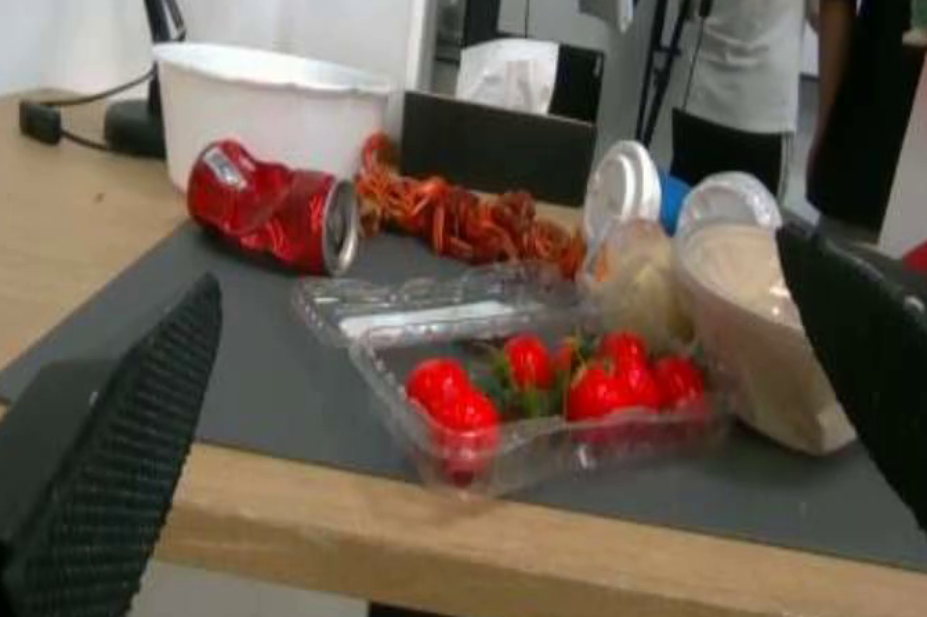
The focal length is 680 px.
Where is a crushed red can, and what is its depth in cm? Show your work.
Pixel: (293, 216)
Opposite edges: (189, 178), (359, 238)
Size in the image = sqrt((359 - 189)^2 + (238 - 178)^2) = 180 px
True size: about 12.8 cm
Distance from the camera = focal length * true size / size in the image = 680 * 12.8 / 180 = 48.4 cm
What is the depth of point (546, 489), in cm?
29.7
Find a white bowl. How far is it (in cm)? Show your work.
Pixel: (301, 112)
Opposite edges: (164, 118), (387, 101)
Size in the image = sqrt((387 - 164)^2 + (118 - 101)^2) = 224 px
True size: about 18.7 cm
Distance from the camera = focal length * true size / size in the image = 680 * 18.7 / 224 = 56.8 cm
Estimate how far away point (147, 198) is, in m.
0.561
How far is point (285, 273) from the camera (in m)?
0.458
